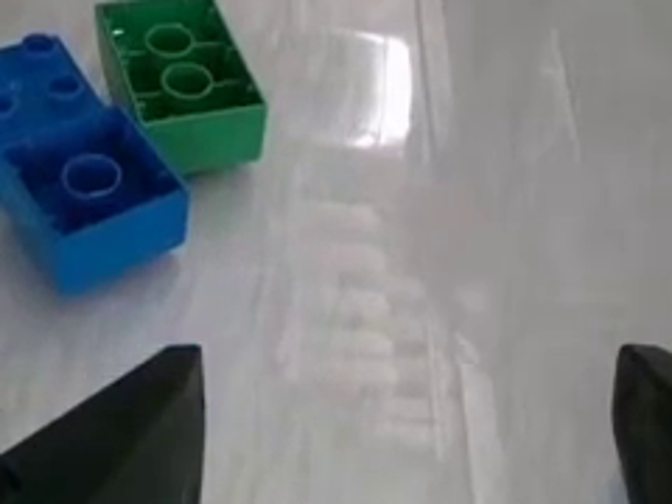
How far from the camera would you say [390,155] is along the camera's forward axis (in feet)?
0.821

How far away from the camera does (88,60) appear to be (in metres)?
0.255

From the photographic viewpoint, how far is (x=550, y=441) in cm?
20.2

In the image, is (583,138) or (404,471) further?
(583,138)

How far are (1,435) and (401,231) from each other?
0.108 metres

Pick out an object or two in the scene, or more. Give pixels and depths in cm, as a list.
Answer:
- green block [180, 82]: 22.7 cm

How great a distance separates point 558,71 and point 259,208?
0.378ft

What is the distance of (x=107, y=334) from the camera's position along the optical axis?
20.0 centimetres

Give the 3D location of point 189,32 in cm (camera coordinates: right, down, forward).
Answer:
(-4.0, -6.0, 24.6)

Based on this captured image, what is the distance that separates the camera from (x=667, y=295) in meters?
0.235

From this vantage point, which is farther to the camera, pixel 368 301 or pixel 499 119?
pixel 499 119

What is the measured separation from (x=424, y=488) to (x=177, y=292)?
0.071m

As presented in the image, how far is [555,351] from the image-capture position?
218 mm

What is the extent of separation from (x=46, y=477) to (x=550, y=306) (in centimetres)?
17.4

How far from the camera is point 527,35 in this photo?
297 millimetres

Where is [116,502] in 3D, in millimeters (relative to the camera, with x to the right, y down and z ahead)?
(-18, 20, 72)

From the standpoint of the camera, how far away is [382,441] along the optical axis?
195 millimetres

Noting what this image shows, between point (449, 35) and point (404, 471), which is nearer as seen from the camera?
point (404, 471)
